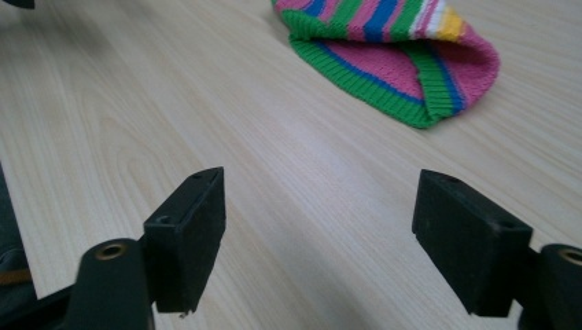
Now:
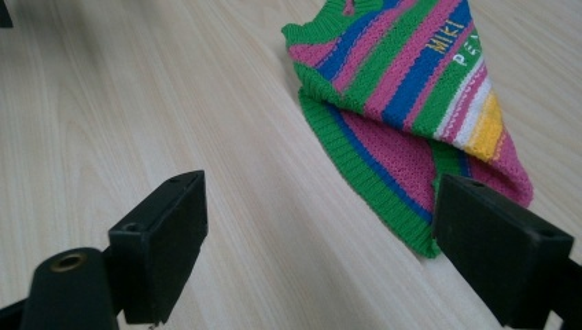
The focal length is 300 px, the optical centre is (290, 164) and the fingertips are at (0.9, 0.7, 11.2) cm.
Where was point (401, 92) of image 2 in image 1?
[382, 5]
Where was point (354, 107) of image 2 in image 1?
[339, 31]
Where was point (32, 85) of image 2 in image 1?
[45, 72]
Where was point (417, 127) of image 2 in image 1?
[395, 30]
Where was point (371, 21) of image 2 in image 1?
out of view
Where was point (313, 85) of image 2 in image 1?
[301, 23]
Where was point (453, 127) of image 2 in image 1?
[424, 20]
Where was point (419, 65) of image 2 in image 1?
out of view
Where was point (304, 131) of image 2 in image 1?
[299, 64]
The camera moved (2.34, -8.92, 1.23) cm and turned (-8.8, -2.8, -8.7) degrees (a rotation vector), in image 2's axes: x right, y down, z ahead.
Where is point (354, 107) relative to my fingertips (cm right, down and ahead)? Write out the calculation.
In image 1: (339, 31)
Lens distortion: small
Corrected for the turn = (339, 31) rotated by (8.8, 2.8, 8.7) degrees = (384, -19)
Parallax in y = -19 - 107 = -126 px
Pixels from centre = -19 - 164 = -183 px
Depth = (focal length · move down - pixels from centre · move ahead) / parallax = (300 · (-8.92) - (-183) · 1.23) / (-126) = (-2676 - (-225.09)) / (-126) = -2450.91 / (-126) = 19.5 cm
Right of the camera = (x - centre x) · depth / focal length = (354 - 290) · 19.5 / 300 = 4.2 cm
Down from the camera = (y - centre y) · depth / focal length = (107 - 164) · 19.5 / 300 = -3.7 cm
Offset = (right, down, depth) - fingertips = (4.2, -3.7, 19.5) - (0.9, 0.7, 11.2) = (3.3, -4.4, 8.3) cm
Between the fingers? no
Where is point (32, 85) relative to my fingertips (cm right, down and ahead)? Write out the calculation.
In image 1: (45, 72)
Lens distortion: small
Corrected for the turn = (45, 72) rotated by (8.8, 2.8, 8.7) degrees = (73, -14)
Parallax in y = -14 - 85 = -99 px
Pixels from centre = -14 - 164 = -178 px
Depth = (focal length · move down - pixels from centre · move ahead) / parallax = (300 · (-8.92) - (-178) · 1.23) / (-99) = (-2676 - (-218.94)) / (-99) = -2457.06 / (-99) = 24.8 cm
Right of the camera ≈ -21.6 cm
Down from the camera ≈ -6.6 cm
Offset = (right, down, depth) - fingertips = (-21.6, -6.6, 24.8) - (0.9, 0.7, 11.2) = (-22.5, -7.3, 13.6) cm
Between the fingers? no
